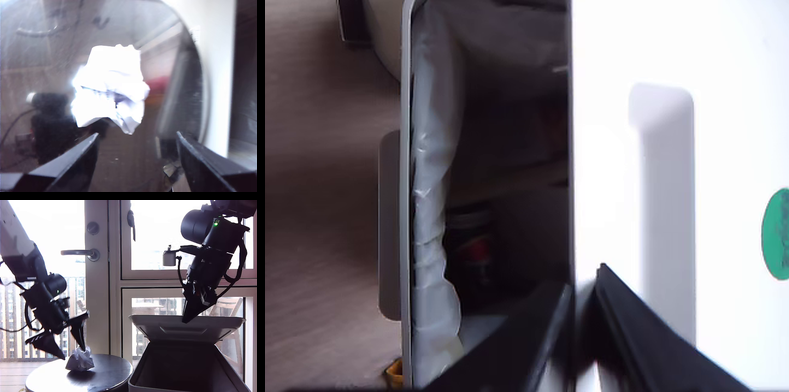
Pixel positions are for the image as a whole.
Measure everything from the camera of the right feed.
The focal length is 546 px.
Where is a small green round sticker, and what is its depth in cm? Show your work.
Pixel: (782, 235)
Opposite edges: (784, 188), (784, 279)
Size in pixels = 279 - 188 = 91 px
Actual size: about 3.6 cm
Depth = focal length * actual size / size in pixels = 546 * 3.6 / 91 = 21.6 cm
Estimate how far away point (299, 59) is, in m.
0.845
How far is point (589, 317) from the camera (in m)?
0.116
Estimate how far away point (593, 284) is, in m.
0.119
